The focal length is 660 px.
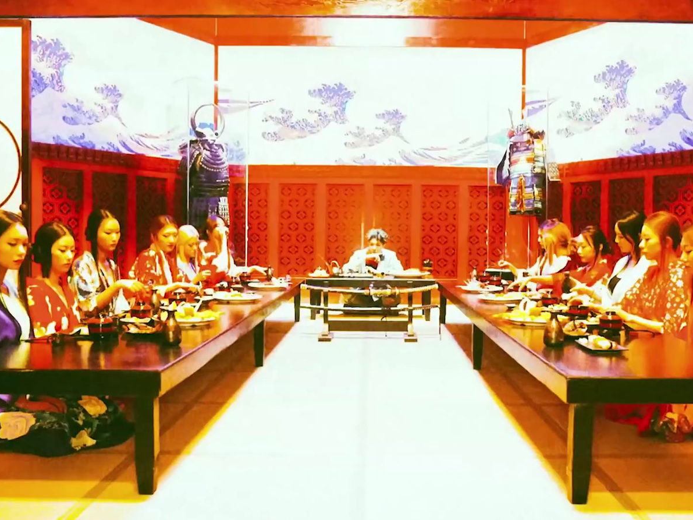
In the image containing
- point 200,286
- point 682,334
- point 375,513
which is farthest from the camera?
point 200,286

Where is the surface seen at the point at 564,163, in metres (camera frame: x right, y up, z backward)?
(2.86, 1.26, -8.52)

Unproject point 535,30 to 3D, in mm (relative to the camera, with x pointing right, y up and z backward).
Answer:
(2559, 3111, -8807)

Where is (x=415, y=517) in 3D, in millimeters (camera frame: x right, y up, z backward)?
(230, -852, -2161)

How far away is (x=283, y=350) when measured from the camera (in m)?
5.41

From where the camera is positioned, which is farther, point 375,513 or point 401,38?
point 401,38

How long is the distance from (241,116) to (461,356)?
18.4 ft

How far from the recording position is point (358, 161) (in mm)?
9515

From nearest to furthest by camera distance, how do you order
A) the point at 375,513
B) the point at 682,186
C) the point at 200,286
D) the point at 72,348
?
the point at 375,513 → the point at 72,348 → the point at 200,286 → the point at 682,186

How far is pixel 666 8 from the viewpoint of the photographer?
487 centimetres

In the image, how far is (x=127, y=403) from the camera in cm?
351

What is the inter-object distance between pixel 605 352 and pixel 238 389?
2284 mm

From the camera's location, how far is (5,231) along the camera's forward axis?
2.76 metres

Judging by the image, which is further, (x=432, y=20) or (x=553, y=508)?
(x=432, y=20)

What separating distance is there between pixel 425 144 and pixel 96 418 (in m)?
7.30

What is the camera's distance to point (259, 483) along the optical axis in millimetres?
2480

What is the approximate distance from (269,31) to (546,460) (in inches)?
306

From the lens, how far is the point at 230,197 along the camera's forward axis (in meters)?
9.39

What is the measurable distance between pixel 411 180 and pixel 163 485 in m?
7.37

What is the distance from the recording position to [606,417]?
11.0 ft

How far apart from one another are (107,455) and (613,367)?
2051mm

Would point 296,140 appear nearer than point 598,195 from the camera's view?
No

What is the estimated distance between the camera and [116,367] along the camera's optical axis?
2249 mm
